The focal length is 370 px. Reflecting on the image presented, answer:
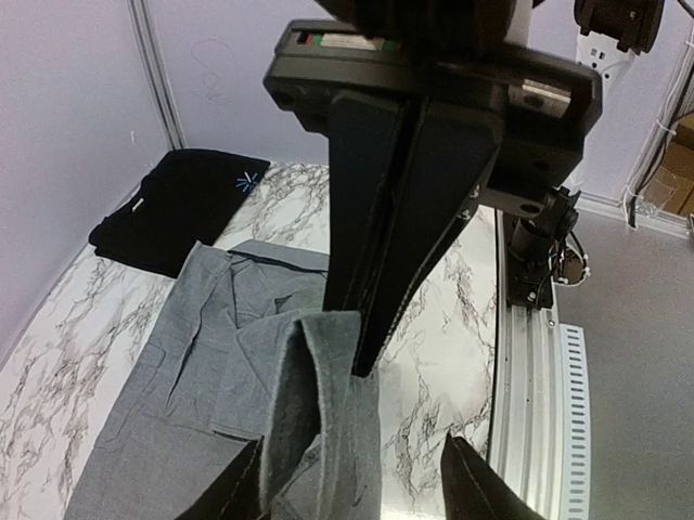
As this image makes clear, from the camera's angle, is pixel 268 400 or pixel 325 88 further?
pixel 268 400

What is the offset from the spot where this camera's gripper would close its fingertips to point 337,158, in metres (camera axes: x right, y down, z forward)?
(-0.005, -0.082, 0.002)

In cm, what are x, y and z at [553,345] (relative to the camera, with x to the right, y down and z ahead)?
(25.7, 10.0, 41.7)

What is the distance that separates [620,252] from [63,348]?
918mm

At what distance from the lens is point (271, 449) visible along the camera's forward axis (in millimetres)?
78

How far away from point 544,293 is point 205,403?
459 millimetres

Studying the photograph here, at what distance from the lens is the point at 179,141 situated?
784 millimetres

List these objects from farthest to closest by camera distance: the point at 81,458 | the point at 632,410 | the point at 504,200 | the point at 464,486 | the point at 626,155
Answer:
1. the point at 626,155
2. the point at 632,410
3. the point at 81,458
4. the point at 504,200
5. the point at 464,486

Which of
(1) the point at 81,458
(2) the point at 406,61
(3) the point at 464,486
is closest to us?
(3) the point at 464,486

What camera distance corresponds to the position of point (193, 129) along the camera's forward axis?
0.766 meters

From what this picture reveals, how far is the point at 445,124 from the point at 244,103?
71.6cm

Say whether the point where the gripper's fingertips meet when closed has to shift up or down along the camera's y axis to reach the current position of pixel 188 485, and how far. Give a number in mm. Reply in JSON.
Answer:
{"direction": "down", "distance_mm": 176}

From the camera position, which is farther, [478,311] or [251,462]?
[478,311]

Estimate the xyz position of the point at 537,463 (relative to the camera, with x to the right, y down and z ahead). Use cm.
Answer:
(19.8, 21.1, 32.2)

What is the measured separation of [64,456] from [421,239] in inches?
19.92

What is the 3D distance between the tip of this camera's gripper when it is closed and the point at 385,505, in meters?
0.282

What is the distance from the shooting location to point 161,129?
733 mm

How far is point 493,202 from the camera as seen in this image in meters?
0.135

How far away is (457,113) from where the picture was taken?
0.086 m

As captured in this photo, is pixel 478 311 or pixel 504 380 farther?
pixel 478 311

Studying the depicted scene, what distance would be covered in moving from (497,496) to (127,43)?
85.9 centimetres

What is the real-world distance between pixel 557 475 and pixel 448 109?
0.399m

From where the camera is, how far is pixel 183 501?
298 mm

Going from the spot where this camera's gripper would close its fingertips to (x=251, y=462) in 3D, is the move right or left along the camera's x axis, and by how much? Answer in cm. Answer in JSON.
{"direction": "left", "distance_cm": 2.6}

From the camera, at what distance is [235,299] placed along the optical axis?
455mm

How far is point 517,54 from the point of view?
8.7cm

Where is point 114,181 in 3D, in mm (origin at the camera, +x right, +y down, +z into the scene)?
(-495, -178, 632)
